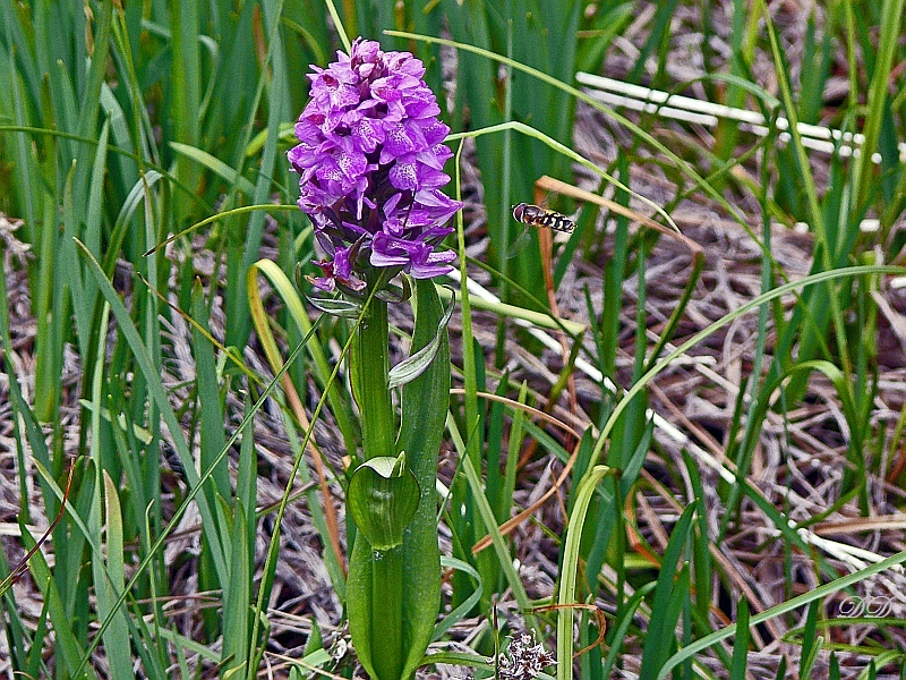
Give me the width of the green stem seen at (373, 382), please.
0.7 centimeters
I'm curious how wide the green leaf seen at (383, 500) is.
1.4 centimeters
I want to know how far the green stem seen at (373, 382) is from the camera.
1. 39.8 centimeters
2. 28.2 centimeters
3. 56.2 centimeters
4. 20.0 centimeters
2.
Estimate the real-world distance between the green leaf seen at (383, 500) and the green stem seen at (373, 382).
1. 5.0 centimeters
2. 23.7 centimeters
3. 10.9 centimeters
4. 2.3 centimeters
4.
